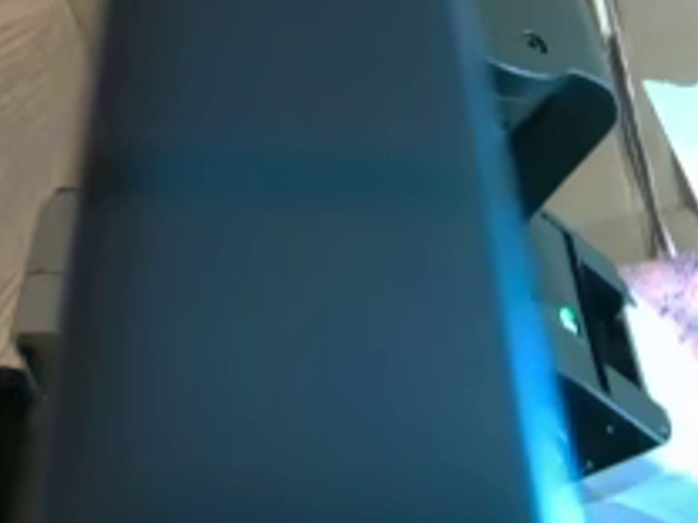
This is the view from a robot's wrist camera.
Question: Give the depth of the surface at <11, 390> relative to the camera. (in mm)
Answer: ~216mm

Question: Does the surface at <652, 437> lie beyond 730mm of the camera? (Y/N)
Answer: N

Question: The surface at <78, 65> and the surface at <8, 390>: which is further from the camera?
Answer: the surface at <78, 65>

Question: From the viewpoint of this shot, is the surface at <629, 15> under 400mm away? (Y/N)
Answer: N

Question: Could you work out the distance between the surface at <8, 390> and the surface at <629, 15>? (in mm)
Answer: ~840mm

